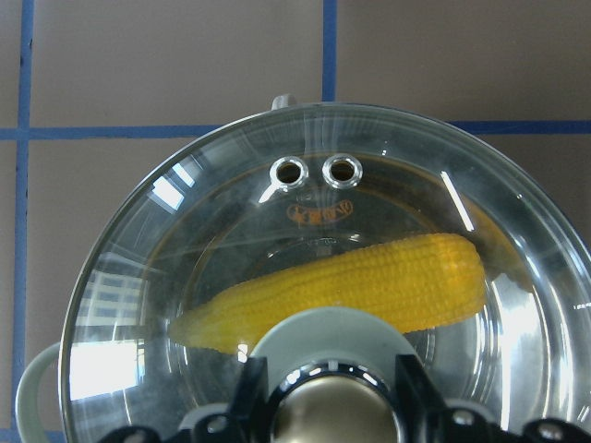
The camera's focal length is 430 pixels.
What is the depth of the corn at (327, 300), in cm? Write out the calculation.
Real span ~ 17.3 cm
Edges: (169, 332), (483, 270)
Apparent span = sqrt((483 - 169)**2 + (332 - 270)**2) = 320 px
Distance from the camera = focal length * real span / apparent span = 430 * 17.3 / 320 = 23.2 cm
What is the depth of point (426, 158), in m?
0.207
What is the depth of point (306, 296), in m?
0.228
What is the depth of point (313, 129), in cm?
20.8
